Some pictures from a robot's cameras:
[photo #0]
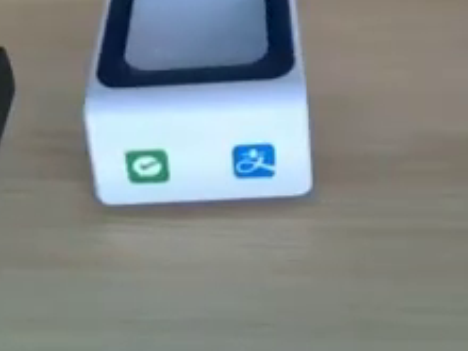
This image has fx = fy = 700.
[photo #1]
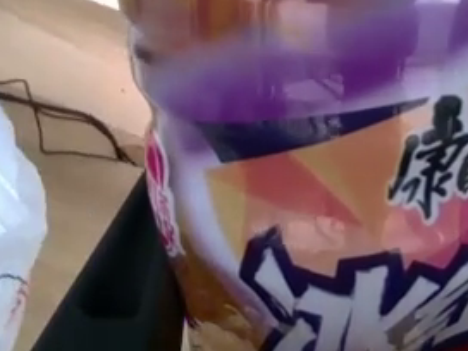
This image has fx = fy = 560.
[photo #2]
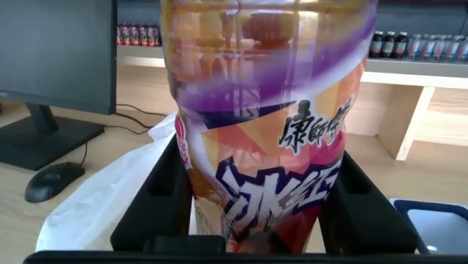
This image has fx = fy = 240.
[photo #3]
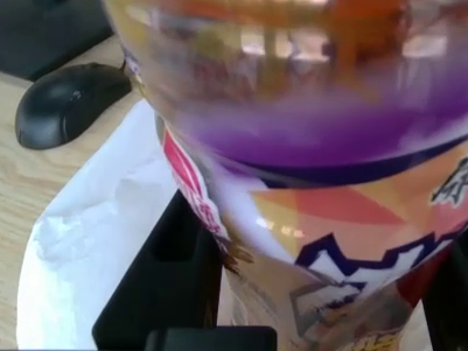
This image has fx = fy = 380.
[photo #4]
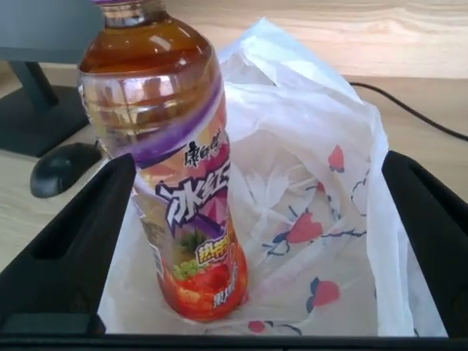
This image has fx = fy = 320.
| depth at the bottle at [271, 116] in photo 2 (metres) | 0.064 |
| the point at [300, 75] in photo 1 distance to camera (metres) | 0.061 |
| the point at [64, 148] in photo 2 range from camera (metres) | 0.508 |
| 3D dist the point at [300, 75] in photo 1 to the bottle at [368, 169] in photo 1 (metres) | 0.014 |
